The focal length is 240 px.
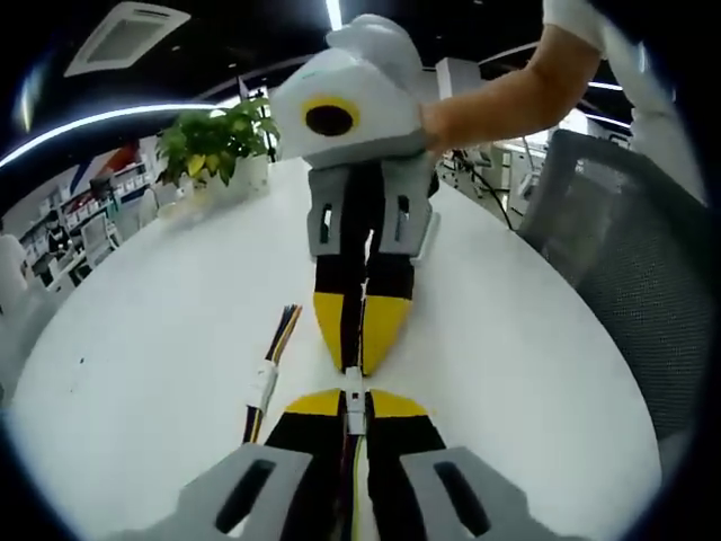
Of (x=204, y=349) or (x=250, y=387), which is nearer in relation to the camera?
(x=250, y=387)

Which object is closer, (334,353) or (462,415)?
(462,415)

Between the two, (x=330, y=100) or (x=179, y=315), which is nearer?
(x=330, y=100)

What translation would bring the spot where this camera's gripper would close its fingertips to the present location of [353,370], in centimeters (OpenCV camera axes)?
(0.0, 0.4, 1.3)

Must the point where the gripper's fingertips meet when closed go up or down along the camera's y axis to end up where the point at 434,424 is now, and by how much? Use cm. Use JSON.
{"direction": "down", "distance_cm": 2.7}

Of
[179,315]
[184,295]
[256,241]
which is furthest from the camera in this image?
[256,241]

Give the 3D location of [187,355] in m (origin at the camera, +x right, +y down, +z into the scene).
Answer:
(-0.146, 0.065, 0.158)

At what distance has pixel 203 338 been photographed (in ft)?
0.571

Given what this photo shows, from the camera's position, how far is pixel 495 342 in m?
0.143

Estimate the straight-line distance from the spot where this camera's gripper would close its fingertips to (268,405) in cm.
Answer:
5.9

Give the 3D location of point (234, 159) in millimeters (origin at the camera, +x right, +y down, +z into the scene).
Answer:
(-312, -306, 489)

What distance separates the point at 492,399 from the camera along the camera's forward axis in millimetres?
110

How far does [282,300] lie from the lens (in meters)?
0.208

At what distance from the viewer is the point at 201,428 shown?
10.6 centimetres

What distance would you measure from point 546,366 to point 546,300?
76mm

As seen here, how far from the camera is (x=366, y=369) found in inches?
5.13

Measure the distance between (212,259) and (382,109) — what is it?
0.312 m

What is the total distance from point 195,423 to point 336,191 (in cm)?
18.2

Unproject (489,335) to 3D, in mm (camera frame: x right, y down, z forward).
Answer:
(94, 39, 148)

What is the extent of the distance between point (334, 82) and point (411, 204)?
7.7 centimetres

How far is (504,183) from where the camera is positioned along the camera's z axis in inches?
113.04

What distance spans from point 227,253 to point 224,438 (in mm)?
273

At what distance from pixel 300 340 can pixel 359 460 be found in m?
0.096

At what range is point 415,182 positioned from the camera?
0.124m

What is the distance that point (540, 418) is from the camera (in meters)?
0.089

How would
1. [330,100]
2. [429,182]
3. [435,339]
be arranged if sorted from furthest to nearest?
[435,339] → [429,182] → [330,100]

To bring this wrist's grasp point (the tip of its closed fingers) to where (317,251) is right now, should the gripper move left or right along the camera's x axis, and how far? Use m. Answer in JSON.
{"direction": "left", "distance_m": 0.023}
